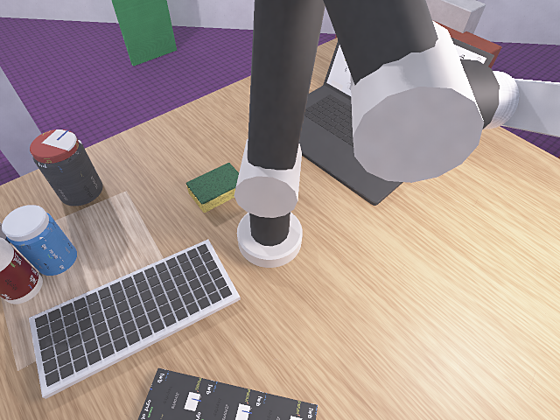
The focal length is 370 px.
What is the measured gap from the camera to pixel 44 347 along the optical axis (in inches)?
21.54

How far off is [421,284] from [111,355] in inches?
19.94

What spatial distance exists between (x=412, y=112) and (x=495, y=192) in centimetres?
64.1

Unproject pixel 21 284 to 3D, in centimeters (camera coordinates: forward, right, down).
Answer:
(58.2, -40.4, 11.7)

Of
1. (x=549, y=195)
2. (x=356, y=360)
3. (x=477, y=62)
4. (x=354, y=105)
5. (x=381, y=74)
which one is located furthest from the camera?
(x=549, y=195)

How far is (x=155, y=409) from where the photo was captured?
50.5 cm

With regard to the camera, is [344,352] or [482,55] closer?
[344,352]

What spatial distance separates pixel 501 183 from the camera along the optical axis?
79.6cm

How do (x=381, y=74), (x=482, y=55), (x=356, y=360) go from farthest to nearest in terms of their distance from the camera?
(x=482, y=55)
(x=356, y=360)
(x=381, y=74)

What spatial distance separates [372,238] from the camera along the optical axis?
2.300 ft

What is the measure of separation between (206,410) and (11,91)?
67.08 inches

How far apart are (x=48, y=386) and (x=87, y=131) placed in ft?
6.79

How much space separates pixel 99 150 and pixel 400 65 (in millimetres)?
756

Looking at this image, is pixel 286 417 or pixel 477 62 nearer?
pixel 477 62

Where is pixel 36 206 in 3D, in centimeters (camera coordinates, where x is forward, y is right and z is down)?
(57.9, -37.8, -0.5)

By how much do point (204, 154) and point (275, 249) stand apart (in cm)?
31.6

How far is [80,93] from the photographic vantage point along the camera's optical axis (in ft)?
8.21

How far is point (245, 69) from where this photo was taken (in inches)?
107.18

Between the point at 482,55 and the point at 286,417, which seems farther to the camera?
the point at 482,55

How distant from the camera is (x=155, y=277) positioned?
2.039 feet

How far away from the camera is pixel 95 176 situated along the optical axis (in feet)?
2.38

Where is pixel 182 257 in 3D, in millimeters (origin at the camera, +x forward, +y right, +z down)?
(646, -169, 83)

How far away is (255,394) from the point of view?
51.9cm
